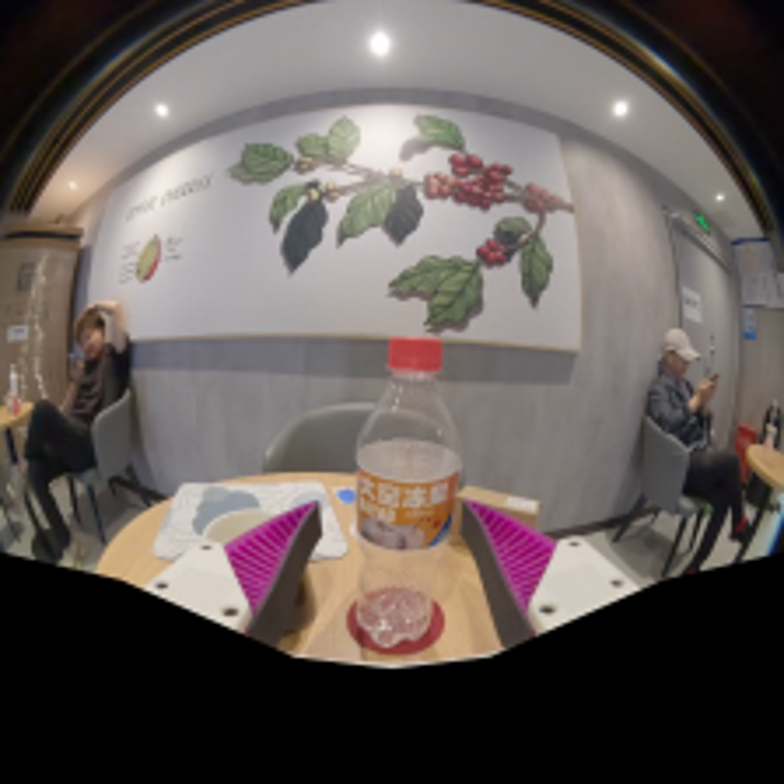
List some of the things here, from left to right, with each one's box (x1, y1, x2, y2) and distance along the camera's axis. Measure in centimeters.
- white patterned placemat: [154, 483, 346, 560], 37.8 cm
- white bowl: [203, 508, 273, 542], 22.0 cm
- gray chair: [262, 402, 374, 472], 108.3 cm
- red round coaster: [346, 598, 444, 654], 21.7 cm
- plastic bottle with red cap: [357, 336, 462, 648], 15.0 cm

